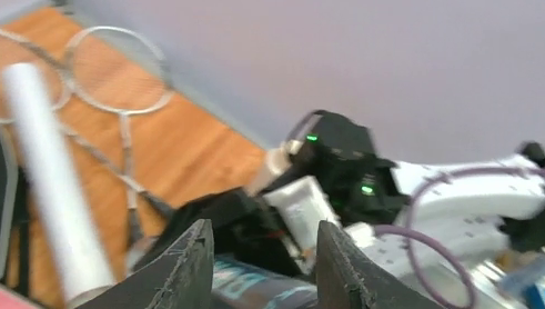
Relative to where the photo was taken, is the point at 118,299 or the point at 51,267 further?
the point at 51,267

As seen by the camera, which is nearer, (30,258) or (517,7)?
(30,258)

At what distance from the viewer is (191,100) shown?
0.972m

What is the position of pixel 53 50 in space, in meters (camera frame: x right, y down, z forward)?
(-0.416, -0.197, 0.912)

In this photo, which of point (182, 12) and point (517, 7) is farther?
point (182, 12)

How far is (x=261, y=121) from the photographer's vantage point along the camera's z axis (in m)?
1.018

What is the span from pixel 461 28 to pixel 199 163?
0.491 meters

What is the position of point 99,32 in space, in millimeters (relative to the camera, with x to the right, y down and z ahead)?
(-356, -249, 988)

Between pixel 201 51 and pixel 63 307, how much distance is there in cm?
55.9

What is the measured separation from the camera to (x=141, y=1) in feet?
3.188

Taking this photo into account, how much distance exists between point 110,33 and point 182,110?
0.768 ft

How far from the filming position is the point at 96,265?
617mm

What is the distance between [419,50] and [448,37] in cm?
5.1

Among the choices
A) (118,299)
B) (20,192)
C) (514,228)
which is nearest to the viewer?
(118,299)

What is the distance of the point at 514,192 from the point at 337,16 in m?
0.425

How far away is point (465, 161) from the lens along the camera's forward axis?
34.30 inches

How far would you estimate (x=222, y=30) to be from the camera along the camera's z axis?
93.1 centimetres

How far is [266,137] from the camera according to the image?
103.1 cm

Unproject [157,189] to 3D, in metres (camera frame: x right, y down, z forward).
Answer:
(-0.194, 0.059, 0.802)

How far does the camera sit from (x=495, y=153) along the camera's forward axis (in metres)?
0.839

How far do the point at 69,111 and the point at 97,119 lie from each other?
0.155 ft

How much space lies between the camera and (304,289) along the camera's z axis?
229 millimetres

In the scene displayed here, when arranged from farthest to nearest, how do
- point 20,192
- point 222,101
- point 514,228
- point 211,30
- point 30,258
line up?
point 222,101, point 211,30, point 20,192, point 30,258, point 514,228
